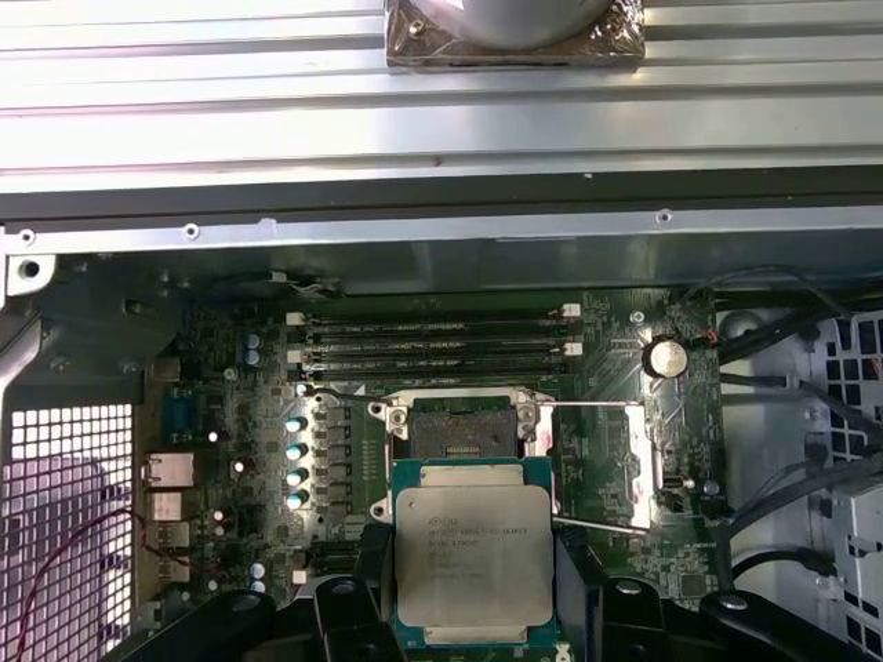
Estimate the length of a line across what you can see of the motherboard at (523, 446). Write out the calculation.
True span ≈ 30.4 cm
Opposite edges: (159, 443), (722, 449)
Apparent span = √((722 - 159)² + (449 - 443)²) = 563 px
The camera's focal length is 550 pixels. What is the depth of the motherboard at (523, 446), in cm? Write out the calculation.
Distance = focal length · true span / apparent span = 550 · 30.4 / 563 = 29.7 cm
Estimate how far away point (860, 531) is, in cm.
21.4
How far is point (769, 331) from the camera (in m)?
0.308
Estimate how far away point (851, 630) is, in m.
0.291
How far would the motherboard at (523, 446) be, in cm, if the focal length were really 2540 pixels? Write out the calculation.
Distance = focal length · true span / apparent span = 2540 · 30.4 / 563 = 137.2 cm
